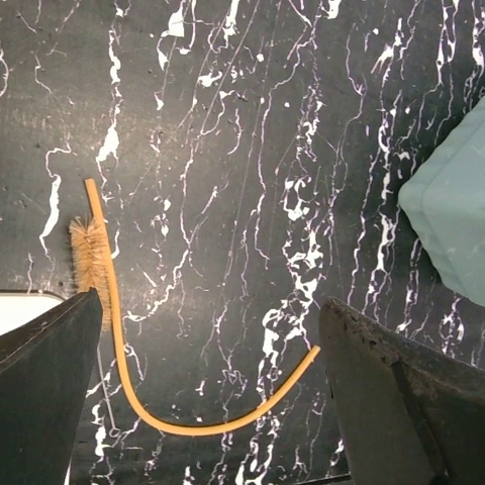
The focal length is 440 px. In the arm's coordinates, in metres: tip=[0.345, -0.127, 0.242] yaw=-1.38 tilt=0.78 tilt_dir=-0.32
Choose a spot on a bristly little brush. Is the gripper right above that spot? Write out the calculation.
Bristly little brush: pixel (88, 254)
Spot straight below the gripper: (85, 214)
Error right in the image ≈ -0.002 m
Error up in the image ≈ -0.028 m
Image right, in the arm's axes = (cos(yaw), sin(yaw)) = (cos(-1.38), sin(-1.38)) = (0.190, -0.982)
Image up, in the arm's axes = (-sin(yaw), cos(yaw)) = (0.982, 0.190)
Move = error right · image right + error up · image up = -0.002 · (0.190, -0.982) + (-0.028) · (0.982, 0.190) = (-0.028, -0.003) m
Goal = tip + move = (0.345, -0.127) + (-0.028, -0.003) = (0.317, -0.130) m
Distance to move = √((-0.028)² + (-0.003)²) = 0.028 m
Lined up (within 0.02 m)? 0.028 ≥ 0.02, so no
